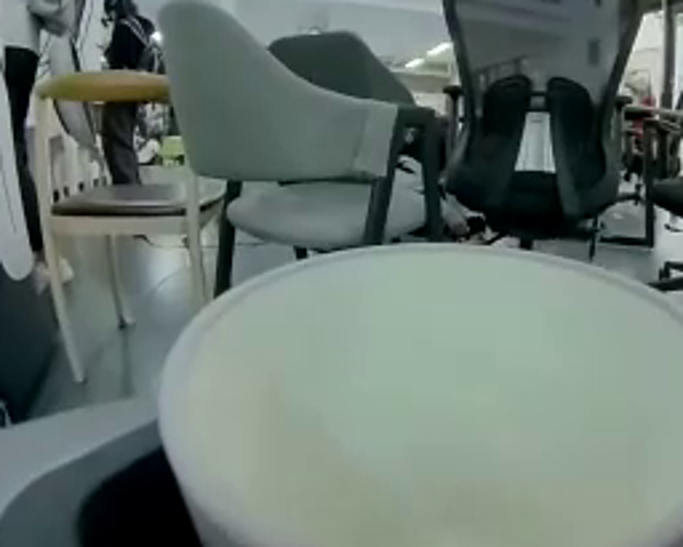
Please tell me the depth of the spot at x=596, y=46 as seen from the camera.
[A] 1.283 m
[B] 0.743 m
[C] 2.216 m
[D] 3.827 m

B

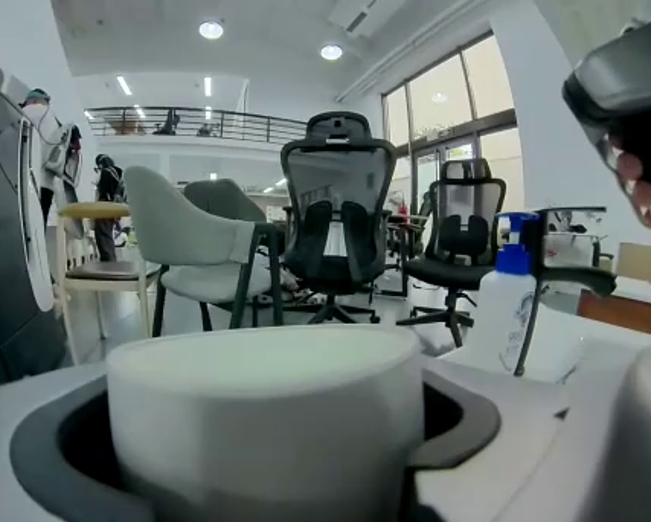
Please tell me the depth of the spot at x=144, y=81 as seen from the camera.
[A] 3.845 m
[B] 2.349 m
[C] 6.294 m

A

